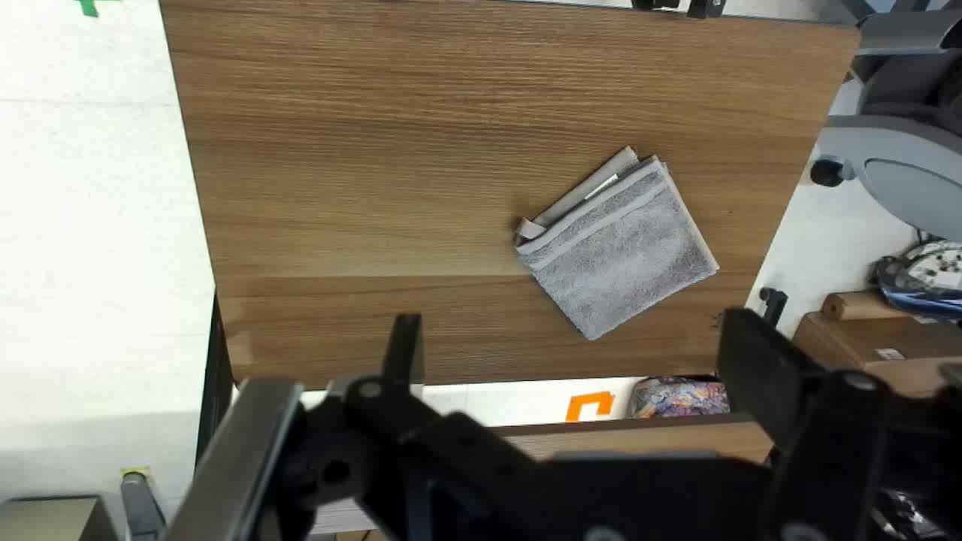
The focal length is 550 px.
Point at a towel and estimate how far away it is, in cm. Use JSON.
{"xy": [621, 248], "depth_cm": 61.2}
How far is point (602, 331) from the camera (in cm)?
67.8
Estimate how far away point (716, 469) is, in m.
0.093
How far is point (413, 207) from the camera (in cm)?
56.0
